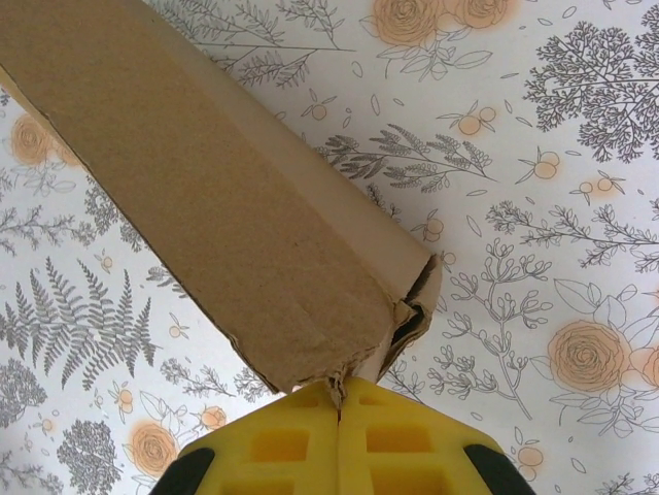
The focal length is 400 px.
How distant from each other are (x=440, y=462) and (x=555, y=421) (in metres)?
0.206

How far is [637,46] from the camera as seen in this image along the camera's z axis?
0.205m

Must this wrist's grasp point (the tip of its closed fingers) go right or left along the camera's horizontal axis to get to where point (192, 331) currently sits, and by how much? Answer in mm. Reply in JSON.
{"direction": "left", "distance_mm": 99}

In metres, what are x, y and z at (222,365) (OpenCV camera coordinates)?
(-0.075, 0.080, 0.273)

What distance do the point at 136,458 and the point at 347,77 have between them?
30.5cm

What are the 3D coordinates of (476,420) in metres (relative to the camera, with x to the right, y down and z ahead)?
(0.084, 0.101, 0.233)

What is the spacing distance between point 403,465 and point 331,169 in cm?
19.9

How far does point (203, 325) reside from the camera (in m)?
0.275

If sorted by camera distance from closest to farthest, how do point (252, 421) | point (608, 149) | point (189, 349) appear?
point (252, 421), point (608, 149), point (189, 349)

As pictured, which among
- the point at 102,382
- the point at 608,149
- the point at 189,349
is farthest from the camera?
the point at 102,382

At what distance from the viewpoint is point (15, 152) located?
0.311m

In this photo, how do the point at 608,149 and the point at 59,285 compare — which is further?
the point at 59,285

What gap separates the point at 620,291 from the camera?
0.211 metres

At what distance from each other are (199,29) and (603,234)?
278mm

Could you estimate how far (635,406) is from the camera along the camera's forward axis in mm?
212

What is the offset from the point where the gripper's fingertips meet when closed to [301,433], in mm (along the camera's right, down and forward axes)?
(-7, -3, -22)

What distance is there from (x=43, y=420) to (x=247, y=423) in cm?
34.2

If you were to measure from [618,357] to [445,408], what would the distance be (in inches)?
3.81

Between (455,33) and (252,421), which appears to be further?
(455,33)

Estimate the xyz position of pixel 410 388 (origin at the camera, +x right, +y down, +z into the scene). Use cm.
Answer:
(4.7, 8.5, 24.2)

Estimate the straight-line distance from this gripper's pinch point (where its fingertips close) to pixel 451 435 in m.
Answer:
0.033

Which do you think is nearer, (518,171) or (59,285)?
(518,171)

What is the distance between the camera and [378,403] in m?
0.077

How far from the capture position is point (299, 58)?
251 millimetres

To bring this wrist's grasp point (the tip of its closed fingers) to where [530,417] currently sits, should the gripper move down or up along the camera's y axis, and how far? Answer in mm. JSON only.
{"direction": "down", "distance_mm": 60}

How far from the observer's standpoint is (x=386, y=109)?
0.782 ft

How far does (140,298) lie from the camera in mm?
287
